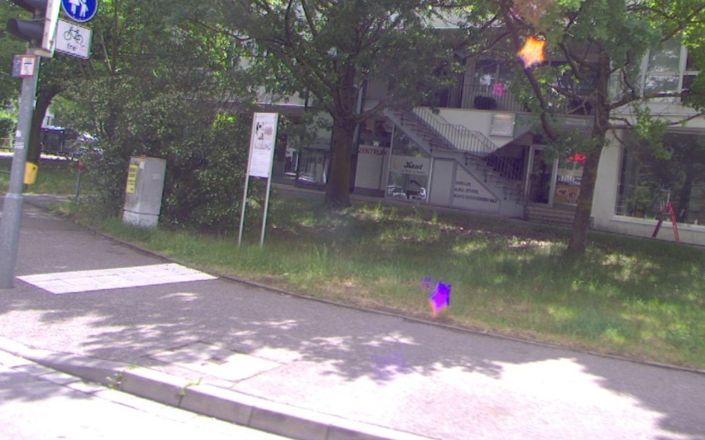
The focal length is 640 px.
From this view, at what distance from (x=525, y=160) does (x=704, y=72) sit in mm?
11306

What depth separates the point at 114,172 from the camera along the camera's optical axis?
11965 millimetres

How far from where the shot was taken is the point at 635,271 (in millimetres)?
11998

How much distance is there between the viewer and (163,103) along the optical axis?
1044 centimetres

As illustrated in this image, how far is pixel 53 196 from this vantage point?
16160 mm

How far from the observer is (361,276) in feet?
28.4

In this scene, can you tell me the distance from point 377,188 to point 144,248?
63.4 ft

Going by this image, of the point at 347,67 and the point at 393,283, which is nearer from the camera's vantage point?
the point at 393,283

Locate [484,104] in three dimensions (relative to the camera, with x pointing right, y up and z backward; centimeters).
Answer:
(526, 443, -2513)

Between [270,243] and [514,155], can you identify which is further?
[514,155]

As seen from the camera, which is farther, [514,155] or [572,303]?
[514,155]

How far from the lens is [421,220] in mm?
17104

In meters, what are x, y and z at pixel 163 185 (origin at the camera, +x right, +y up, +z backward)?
(-2.93, 0.54, -10.82)

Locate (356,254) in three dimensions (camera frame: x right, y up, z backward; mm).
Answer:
(99, -563, -11119)

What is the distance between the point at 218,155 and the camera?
423 inches

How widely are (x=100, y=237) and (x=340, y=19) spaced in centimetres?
472

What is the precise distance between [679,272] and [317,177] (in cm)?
2014

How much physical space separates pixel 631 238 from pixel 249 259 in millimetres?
10928

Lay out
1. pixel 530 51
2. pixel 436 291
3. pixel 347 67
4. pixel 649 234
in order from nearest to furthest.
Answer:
pixel 436 291 → pixel 530 51 → pixel 347 67 → pixel 649 234

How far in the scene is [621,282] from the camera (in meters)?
10.5

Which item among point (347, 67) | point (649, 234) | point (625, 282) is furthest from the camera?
point (649, 234)

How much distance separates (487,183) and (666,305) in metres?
13.7

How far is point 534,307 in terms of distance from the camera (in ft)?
25.8
